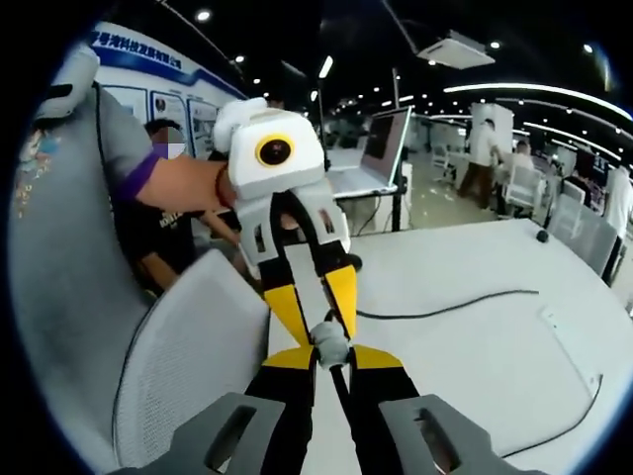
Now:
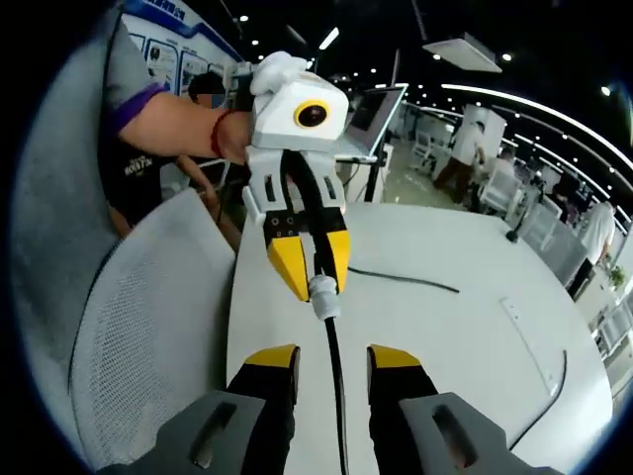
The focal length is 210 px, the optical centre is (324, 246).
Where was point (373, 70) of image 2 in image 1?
[376, 89]
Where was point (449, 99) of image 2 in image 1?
[454, 102]
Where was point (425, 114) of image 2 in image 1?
[436, 122]
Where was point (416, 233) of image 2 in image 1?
[448, 257]
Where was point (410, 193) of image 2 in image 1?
[437, 205]
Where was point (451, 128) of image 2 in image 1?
[463, 131]
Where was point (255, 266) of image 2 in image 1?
hidden
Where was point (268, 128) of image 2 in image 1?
moved
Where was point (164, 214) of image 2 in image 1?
[191, 280]
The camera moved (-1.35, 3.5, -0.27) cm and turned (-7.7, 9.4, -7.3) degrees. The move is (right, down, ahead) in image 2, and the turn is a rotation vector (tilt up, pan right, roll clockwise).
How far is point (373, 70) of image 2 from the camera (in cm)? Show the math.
In image 1: (376, 89)
Lens distortion: too large to triangulate
Depth ≈ 377.5 cm
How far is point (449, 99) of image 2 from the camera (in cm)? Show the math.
In image 1: (454, 102)
Lens distortion: too large to triangulate
Depth ≈ 374.0 cm
